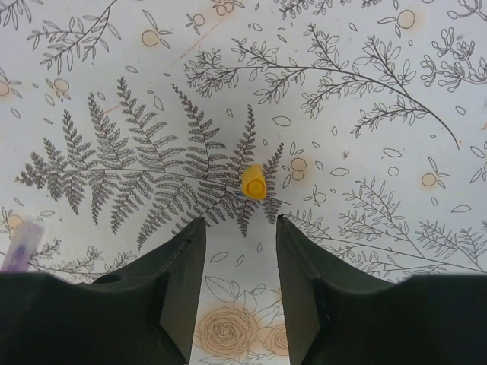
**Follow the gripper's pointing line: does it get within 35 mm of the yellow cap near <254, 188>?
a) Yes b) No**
a) Yes

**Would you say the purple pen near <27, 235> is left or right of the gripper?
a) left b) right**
a) left

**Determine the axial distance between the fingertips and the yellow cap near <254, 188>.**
12 mm.

